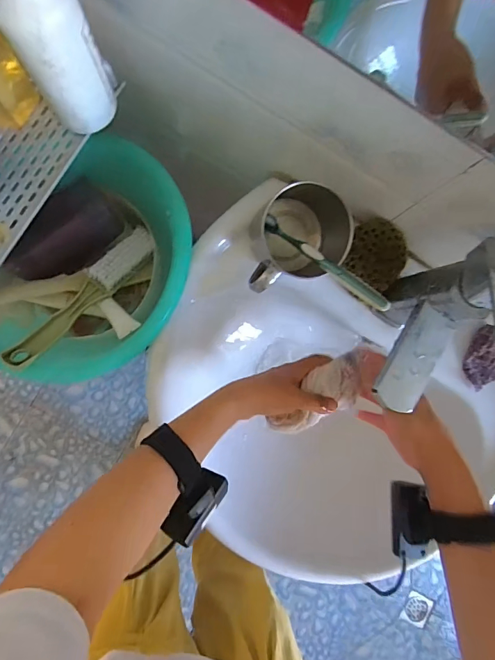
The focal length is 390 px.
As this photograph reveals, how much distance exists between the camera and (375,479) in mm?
513

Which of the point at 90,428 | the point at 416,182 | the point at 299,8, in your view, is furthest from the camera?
the point at 90,428

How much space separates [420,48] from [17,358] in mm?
615

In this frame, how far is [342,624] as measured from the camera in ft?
4.06

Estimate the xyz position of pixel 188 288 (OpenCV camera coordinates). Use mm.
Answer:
(-68, -47, 452)

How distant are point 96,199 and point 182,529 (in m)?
0.38

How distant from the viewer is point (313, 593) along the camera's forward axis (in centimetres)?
123.2

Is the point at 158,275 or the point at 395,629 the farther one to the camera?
the point at 395,629

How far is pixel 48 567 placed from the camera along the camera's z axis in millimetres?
272

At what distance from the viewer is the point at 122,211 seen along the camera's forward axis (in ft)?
1.61

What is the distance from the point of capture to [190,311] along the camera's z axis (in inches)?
18.00

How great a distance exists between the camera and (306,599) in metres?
1.23

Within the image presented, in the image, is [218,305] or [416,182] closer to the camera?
[416,182]

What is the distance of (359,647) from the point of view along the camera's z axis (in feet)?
4.05

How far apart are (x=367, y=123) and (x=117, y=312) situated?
0.34m

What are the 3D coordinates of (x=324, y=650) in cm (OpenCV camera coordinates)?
(23.9, 99.7, 122.8)

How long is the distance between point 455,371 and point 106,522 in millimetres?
440

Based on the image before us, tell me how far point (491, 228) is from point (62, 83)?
1.367 feet

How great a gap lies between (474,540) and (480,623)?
61mm

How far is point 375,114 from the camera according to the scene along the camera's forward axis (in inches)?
12.40

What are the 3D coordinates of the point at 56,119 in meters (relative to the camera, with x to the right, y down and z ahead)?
(-0.203, -0.223, 0.419)

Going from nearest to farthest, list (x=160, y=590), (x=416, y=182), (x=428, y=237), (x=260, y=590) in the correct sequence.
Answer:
1. (x=416, y=182)
2. (x=428, y=237)
3. (x=160, y=590)
4. (x=260, y=590)
